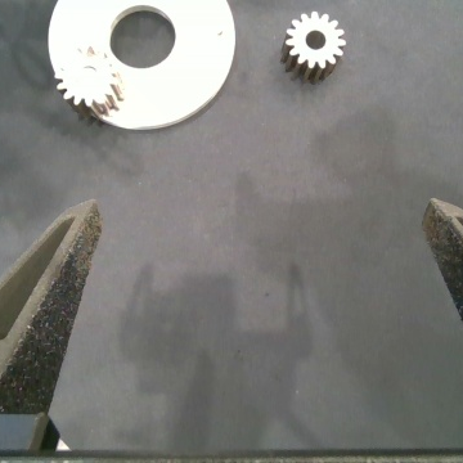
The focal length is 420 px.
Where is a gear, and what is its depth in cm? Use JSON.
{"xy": [313, 44], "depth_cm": 30.3}
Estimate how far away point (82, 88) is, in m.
0.272
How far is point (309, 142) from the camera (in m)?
0.311
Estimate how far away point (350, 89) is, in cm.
31.5
